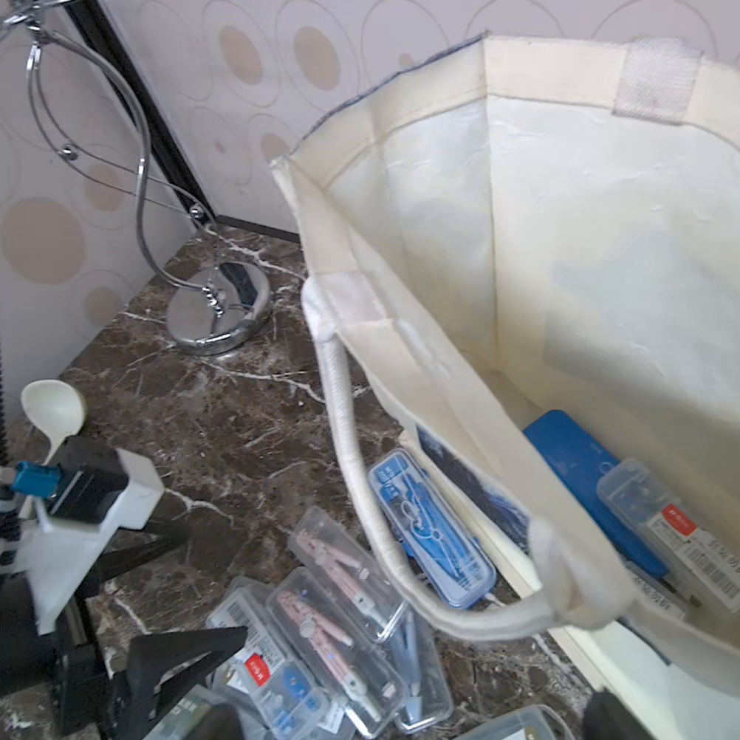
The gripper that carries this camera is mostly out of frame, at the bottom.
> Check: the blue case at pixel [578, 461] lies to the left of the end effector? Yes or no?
no
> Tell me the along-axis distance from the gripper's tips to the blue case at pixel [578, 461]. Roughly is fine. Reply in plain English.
Along the tool axis, the blue case at pixel [578, 461] sits beyond the tool tip by 12 inches.
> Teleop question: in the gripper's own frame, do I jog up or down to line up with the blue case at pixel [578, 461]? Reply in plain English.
In the gripper's own frame, the vertical direction toward the blue case at pixel [578, 461] is down.
